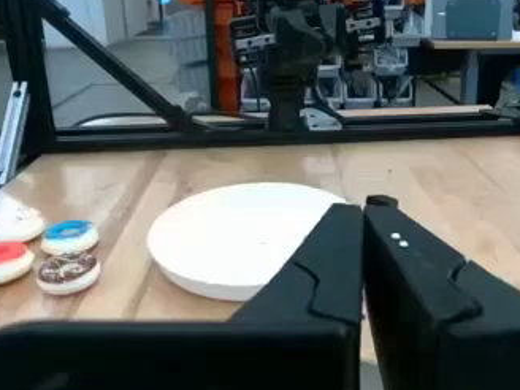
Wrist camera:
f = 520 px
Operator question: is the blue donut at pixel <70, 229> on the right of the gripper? No.
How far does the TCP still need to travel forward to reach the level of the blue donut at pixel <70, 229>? 315 mm.
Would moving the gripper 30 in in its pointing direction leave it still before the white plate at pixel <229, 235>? No.
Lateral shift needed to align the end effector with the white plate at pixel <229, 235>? Left by 88 mm.
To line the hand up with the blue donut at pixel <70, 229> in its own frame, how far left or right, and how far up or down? Left by 233 mm, down by 198 mm.
